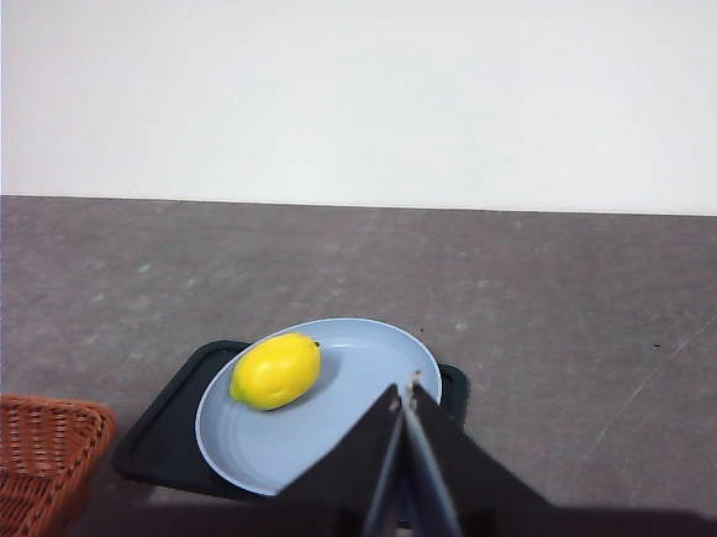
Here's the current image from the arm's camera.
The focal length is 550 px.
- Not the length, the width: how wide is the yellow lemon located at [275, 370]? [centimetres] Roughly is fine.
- approx. 6 centimetres
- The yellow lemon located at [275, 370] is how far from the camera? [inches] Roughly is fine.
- approx. 18 inches
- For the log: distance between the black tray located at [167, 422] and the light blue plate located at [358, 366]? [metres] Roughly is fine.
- approx. 0.17 metres
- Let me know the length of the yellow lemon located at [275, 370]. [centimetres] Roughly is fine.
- approx. 8 centimetres
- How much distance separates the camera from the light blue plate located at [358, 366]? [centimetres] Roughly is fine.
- approx. 51 centimetres
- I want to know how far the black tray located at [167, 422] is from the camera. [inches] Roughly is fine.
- approx. 19 inches
